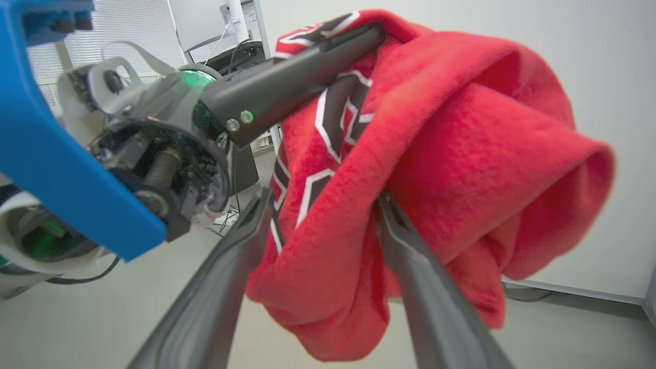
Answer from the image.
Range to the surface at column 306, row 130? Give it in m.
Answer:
Approximately 0.098 m
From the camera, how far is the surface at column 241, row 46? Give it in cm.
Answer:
Approximately 101.9 cm
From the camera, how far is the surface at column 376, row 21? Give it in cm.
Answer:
Approximately 10.1 cm
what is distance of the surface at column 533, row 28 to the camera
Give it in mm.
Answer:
Approximately 471 mm
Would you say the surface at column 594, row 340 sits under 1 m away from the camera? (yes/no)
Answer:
Yes
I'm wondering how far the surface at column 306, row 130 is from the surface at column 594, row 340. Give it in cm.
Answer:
Approximately 86.8 cm
